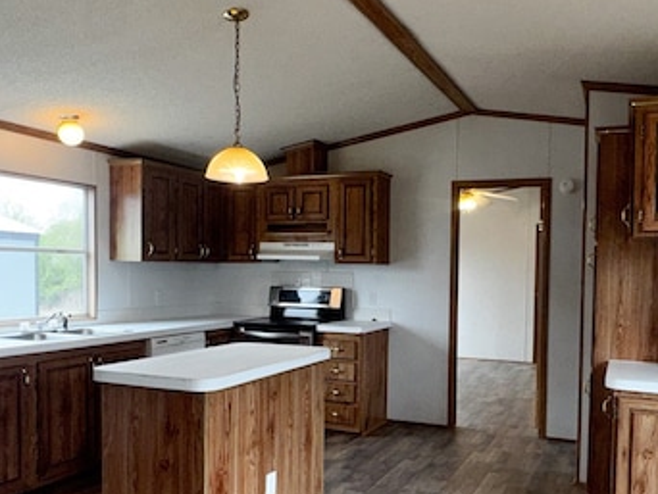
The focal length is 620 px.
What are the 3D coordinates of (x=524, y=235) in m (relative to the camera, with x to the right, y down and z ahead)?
(2.80, -0.15, 8.63)

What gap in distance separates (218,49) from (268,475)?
2.35 m

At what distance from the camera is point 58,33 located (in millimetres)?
3287

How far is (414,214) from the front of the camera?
17.7 ft

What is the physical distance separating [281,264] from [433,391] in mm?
1861

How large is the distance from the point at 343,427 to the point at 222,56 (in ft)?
9.69

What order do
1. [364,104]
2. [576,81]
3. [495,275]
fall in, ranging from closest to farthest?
[576,81] < [364,104] < [495,275]

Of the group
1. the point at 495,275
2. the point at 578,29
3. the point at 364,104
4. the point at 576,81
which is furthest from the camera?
the point at 495,275

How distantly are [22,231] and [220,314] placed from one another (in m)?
2.06

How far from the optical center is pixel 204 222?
5562mm

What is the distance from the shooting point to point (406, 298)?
5388mm

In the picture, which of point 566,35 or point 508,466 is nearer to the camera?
point 566,35

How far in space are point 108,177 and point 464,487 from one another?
3.56 metres

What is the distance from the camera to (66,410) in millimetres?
3916

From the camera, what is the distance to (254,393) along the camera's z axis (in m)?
2.88

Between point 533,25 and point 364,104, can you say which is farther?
point 364,104

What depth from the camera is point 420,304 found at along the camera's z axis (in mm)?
5323

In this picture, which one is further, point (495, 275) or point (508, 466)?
point (495, 275)

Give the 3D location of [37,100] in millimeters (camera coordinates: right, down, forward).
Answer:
(-1786, -888, 4088)

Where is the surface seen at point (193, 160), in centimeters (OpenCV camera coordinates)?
(-119, -75, 574)

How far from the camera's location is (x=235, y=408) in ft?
8.99

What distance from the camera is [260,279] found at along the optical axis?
6.02 m

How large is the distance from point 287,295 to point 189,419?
3179 millimetres
